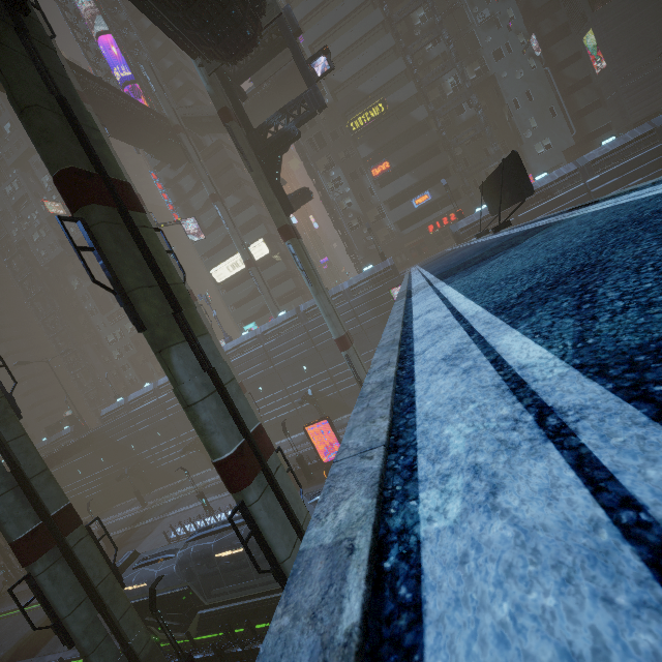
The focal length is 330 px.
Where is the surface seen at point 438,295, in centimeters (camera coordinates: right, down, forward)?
(174, -58, 537)

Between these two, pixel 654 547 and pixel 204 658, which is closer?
pixel 654 547

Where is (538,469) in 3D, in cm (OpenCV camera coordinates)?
(60, 40, 95)

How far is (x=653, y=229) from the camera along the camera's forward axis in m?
2.80

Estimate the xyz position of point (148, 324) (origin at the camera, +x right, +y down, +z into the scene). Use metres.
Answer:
(-5.13, -0.19, 9.30)

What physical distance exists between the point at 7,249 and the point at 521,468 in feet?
285

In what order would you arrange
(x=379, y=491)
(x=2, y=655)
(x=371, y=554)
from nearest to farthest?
1. (x=371, y=554)
2. (x=379, y=491)
3. (x=2, y=655)

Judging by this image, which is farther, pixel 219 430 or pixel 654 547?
pixel 219 430

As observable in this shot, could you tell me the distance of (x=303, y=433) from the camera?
40531 mm

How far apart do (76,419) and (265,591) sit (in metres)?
53.9

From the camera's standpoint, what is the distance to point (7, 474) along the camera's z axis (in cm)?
1318

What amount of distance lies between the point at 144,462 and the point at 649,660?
58.4 meters

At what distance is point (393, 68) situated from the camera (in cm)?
3944

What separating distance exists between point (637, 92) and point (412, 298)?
49.6m

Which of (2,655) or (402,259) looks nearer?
(2,655)

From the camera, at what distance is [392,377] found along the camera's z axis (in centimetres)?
236

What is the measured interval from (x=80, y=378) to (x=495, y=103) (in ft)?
281

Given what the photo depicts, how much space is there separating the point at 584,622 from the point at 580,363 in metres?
1.06

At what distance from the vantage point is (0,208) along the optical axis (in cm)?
5875

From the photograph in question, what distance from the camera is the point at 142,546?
106 feet

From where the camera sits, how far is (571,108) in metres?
39.9

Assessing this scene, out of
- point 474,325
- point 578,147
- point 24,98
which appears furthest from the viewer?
point 578,147

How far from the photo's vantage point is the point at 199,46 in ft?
62.0
